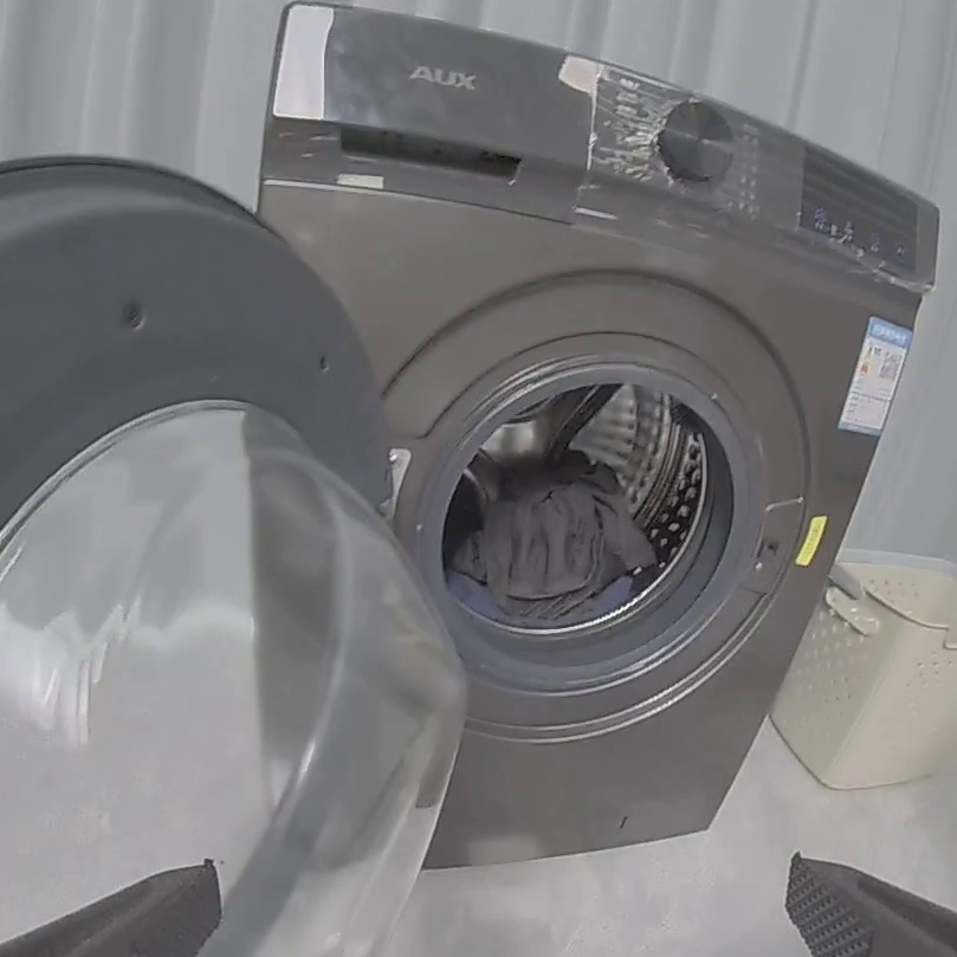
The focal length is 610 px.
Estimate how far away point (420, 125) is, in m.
0.34
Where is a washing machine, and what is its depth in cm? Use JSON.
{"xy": [574, 257], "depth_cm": 41.4}
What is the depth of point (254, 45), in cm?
67.1
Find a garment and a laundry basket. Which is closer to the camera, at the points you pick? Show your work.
Garment: at (557, 535), depth ≈ 68.1 cm
Laundry basket: at (905, 654), depth ≈ 80.3 cm
Depths: 68.1 < 80.3
Closer to the camera: garment
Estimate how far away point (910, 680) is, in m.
0.83
